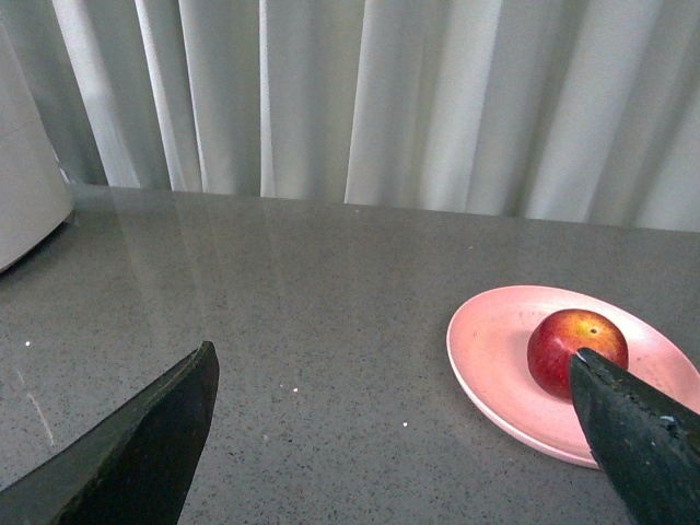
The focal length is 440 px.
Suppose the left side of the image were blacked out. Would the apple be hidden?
no
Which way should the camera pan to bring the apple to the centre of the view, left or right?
right
